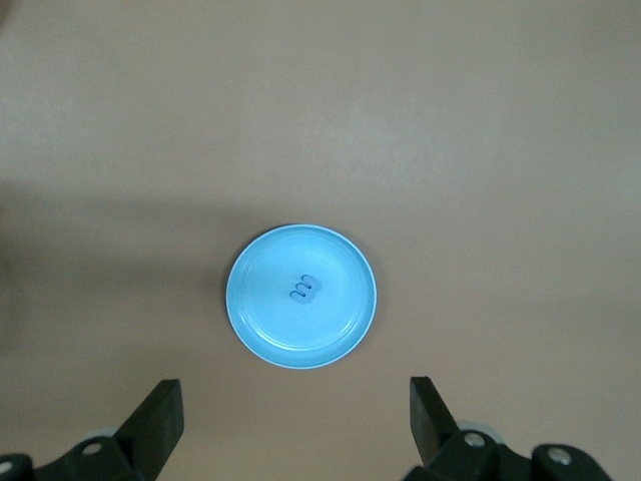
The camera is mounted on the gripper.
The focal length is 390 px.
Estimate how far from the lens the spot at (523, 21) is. 48.8 centimeters
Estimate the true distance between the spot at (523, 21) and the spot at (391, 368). 49.3 centimeters
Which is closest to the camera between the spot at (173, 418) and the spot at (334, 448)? the spot at (173, 418)
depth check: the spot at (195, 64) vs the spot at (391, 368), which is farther the spot at (391, 368)
